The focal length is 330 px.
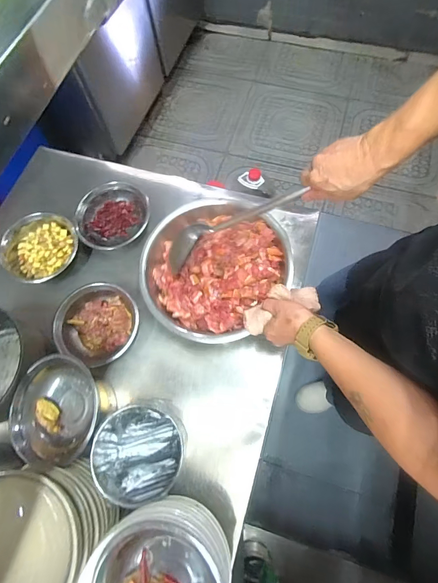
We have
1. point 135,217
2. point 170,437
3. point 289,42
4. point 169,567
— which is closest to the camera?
point 169,567

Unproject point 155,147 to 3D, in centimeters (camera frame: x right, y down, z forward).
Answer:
(-37.0, -85.6, 192.5)

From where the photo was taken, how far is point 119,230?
0.83 metres

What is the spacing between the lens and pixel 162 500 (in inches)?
21.64

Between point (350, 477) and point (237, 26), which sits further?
point (237, 26)

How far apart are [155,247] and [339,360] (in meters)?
0.50

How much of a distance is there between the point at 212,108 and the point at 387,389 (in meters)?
2.08

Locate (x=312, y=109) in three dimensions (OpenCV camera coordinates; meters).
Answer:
(0.575, -1.128, 1.972)

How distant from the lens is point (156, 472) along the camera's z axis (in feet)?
1.89

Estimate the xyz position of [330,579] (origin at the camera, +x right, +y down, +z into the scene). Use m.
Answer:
(0.288, 0.733, 0.875)

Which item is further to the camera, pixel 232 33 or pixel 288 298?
pixel 232 33

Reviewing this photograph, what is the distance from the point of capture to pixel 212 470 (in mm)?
683

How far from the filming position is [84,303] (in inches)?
30.05

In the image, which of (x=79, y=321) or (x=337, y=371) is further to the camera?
(x=79, y=321)

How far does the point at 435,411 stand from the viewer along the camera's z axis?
0.38 m

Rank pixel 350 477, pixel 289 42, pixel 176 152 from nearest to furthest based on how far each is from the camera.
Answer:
pixel 350 477, pixel 176 152, pixel 289 42

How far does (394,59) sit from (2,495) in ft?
9.02

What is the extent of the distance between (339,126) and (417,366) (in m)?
2.01

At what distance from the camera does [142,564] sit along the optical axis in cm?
49.7

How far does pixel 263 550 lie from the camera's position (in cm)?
88.9

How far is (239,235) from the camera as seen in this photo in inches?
29.53

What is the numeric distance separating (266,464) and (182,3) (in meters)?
2.54

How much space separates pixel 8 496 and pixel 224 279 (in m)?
0.48
